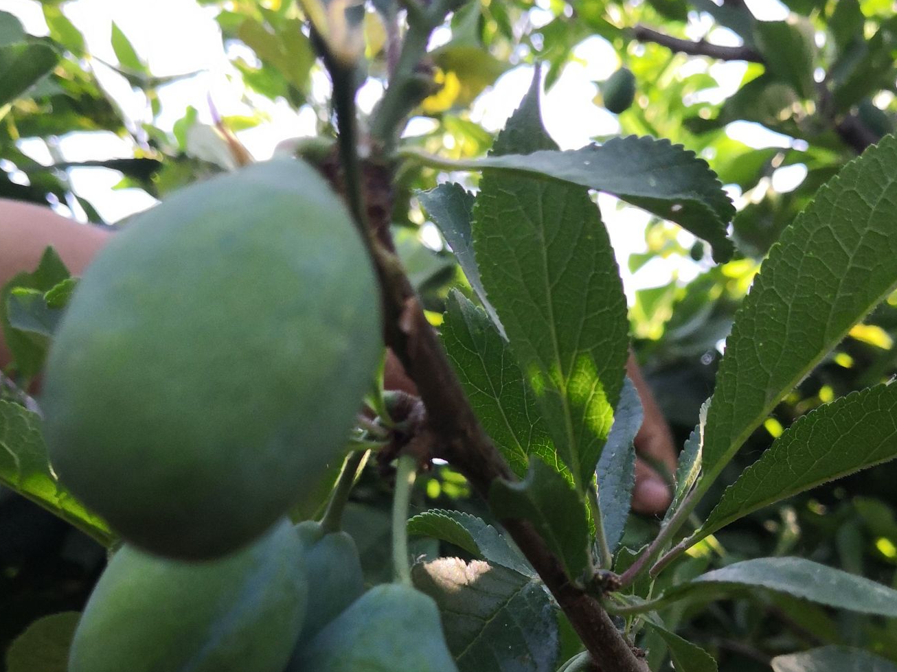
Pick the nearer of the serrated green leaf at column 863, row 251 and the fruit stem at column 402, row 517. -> the fruit stem
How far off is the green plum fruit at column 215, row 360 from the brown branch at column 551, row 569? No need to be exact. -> 3 inches
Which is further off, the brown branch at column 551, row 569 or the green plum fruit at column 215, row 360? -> the brown branch
